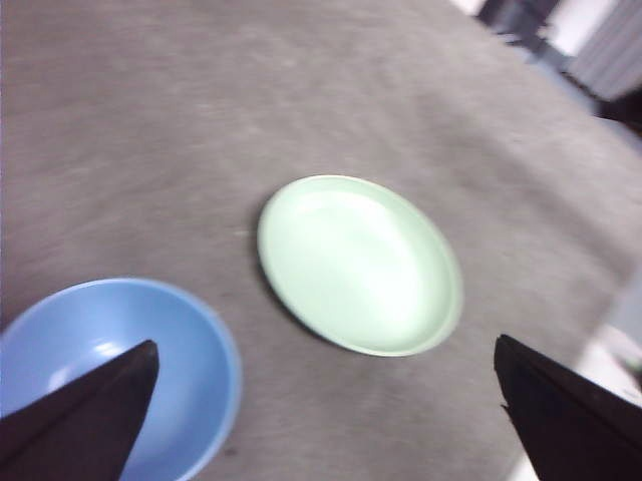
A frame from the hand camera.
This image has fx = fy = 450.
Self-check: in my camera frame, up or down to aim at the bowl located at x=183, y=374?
Down.
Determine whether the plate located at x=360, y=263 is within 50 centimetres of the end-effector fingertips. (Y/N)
Y.
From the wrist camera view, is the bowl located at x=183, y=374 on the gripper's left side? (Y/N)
Y.
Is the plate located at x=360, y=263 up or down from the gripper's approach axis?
Down.
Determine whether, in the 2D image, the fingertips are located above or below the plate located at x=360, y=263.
Below.
